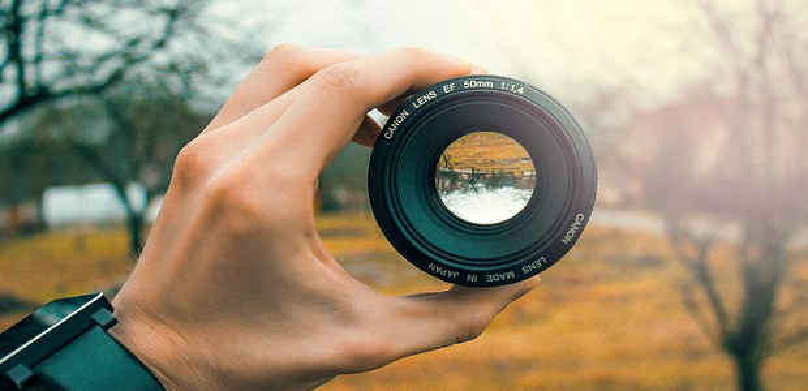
Input: What depth does the camera see the lens glass at (485,177) at?
Output: Roughly 14.3 in from the viewpoint.
Input: What is the depth value of the camera lens at (482,180)?
Output: Estimated at 14.3 in.
Input: Which is nearest the camera out of point (523,117) and point (338,104)?
Output: That would be point (338,104).
Input: camera to point (429,149) distance pls
Output: Maybe 14.0 in.
Input: Please determine how far apart the lens glass at (485,177) and point (523,117) are.
Output: Around 1.0 in.
